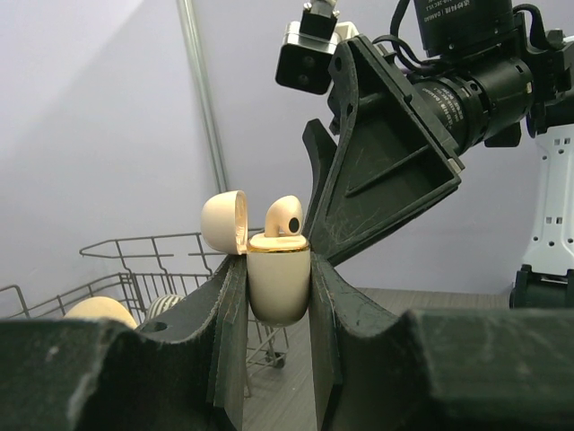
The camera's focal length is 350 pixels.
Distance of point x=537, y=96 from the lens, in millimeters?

257mm.

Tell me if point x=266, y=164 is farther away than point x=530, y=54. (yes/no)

Yes.

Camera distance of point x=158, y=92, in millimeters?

879mm.

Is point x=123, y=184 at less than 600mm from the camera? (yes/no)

No.

